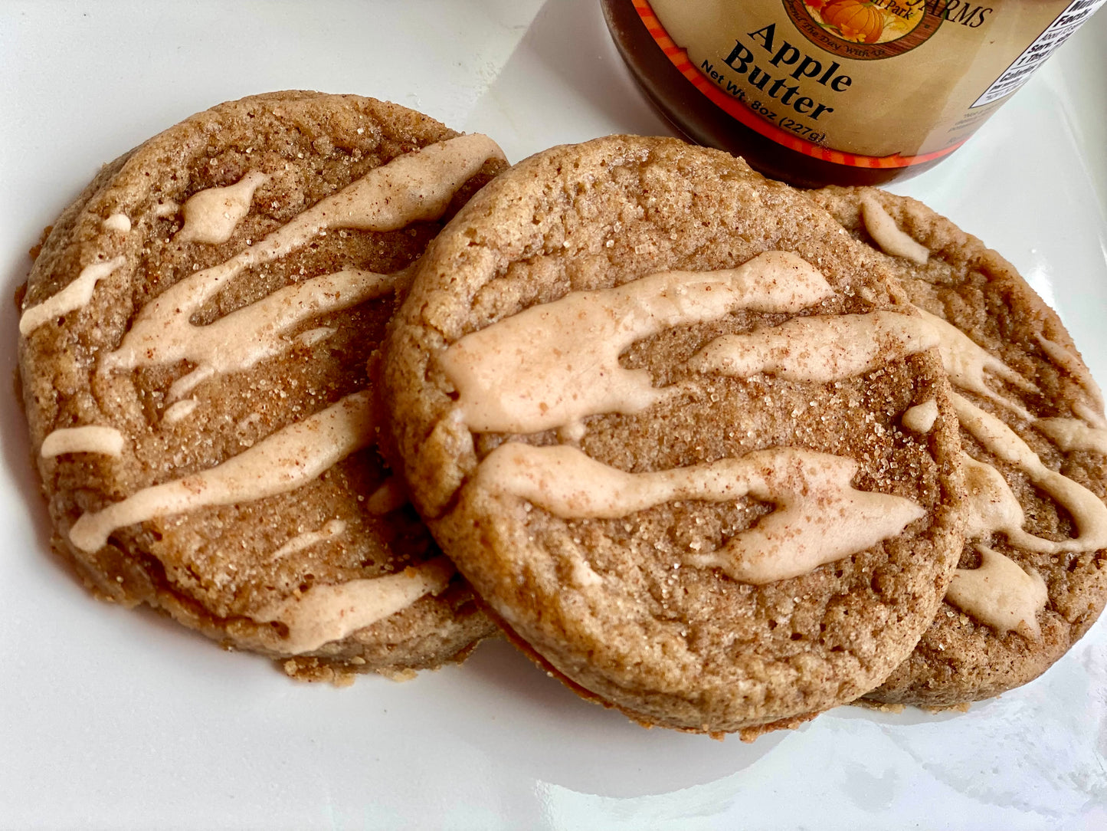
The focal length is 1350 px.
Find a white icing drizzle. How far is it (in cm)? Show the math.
Position in the image: (758, 475)
Opposite edges: (478, 469), (923, 515)
Apparent size = sqrt((923 - 478)**2 + (515 - 469)**2) = 447 px
True size ~ 5.2 cm
Depth = focal length * true size / apparent size = 1350 * 5.2 / 447 = 15.7 cm
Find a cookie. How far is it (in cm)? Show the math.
Position in the image: (676, 433)
Opposite edges: (482, 194), (876, 681)
Apparent size = sqrt((876 - 482)**2 + (681 - 194)**2) = 626 px
True size ~ 7.3 cm
Depth = focal length * true size / apparent size = 1350 * 7.3 / 626 = 15.7 cm
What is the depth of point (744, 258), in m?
0.168
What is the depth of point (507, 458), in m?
0.147
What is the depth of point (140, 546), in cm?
15.1
